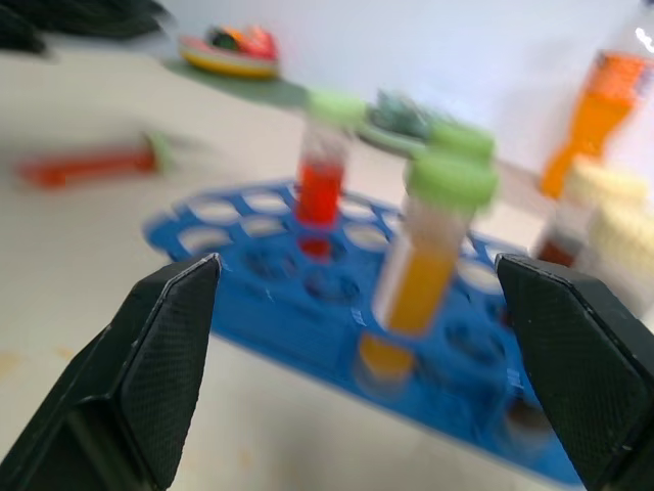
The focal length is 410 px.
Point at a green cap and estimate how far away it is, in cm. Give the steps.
Position in the image: (451, 179)
Endpoints: (408, 167), (494, 192)
Size in the image = sqrt((494 - 408)^2 + (192 - 167)^2) = 90 px
Real size: about 3.3 cm
Distance = focal length * real size / size in the image = 410 * 3.3 / 90 = 15.0 cm
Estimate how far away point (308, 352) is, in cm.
19.6
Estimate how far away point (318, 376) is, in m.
0.202
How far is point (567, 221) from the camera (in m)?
0.204
